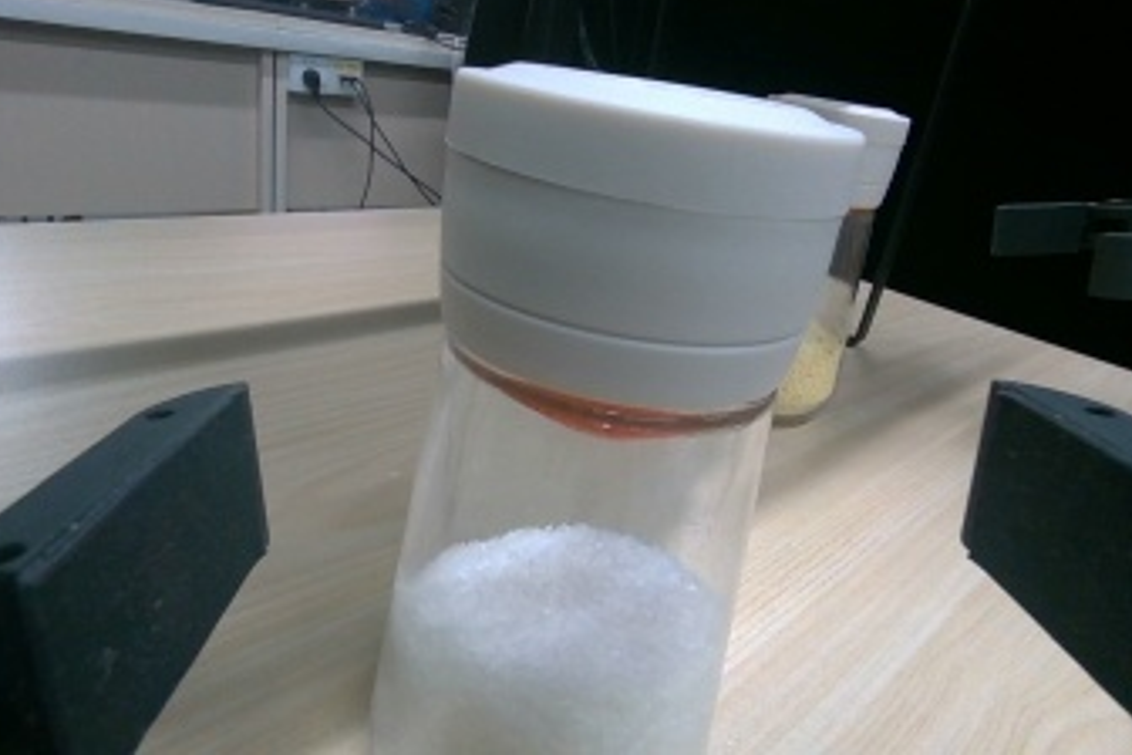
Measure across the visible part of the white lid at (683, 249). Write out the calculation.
Real span ≈ 6.2 cm
Opposite edges: (447, 210), (823, 273)
Span in pixels = √((823 − 447)² + (273 − 210)²) = 381 px
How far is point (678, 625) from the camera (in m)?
0.14
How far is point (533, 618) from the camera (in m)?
0.13
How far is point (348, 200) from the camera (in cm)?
176.1
